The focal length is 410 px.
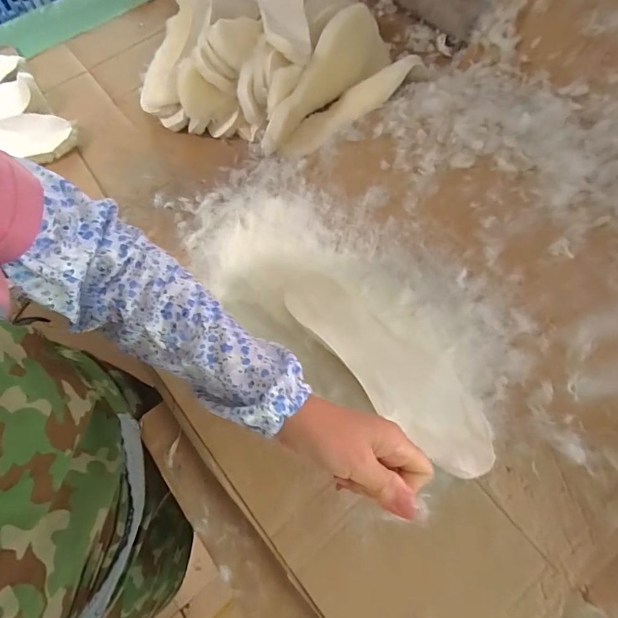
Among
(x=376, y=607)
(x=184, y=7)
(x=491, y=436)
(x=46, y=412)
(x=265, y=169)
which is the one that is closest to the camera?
(x=46, y=412)

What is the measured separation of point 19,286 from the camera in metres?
0.267

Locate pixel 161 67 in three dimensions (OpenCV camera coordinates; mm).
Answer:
(-227, -370, 586)

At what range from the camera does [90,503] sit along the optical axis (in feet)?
0.930

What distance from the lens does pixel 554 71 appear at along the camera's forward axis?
0.571m

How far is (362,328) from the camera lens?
0.472 meters

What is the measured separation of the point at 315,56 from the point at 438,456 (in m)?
0.551

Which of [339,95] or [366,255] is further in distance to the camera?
[339,95]

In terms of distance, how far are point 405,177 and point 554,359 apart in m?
0.274

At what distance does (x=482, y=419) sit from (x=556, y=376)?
0.325 ft

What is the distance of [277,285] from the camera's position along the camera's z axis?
49.0cm

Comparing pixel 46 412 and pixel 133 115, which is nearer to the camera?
pixel 46 412

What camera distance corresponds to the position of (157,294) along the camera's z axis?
30.2cm

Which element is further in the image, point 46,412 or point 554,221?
point 554,221

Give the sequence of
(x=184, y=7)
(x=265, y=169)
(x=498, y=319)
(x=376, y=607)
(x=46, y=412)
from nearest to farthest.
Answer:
(x=46, y=412)
(x=376, y=607)
(x=498, y=319)
(x=265, y=169)
(x=184, y=7)

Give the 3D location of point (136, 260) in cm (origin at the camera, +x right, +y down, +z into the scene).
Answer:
(-13.5, -3.8, 30.4)

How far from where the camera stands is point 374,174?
54.9cm

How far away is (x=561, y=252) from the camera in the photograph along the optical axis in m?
0.508

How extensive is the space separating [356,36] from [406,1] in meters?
0.237

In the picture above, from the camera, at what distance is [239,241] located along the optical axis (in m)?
0.529

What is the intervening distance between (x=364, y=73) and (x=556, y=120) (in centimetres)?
29.2

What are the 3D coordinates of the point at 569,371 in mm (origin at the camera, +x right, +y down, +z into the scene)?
(280, 65, 473)

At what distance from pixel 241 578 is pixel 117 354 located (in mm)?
334
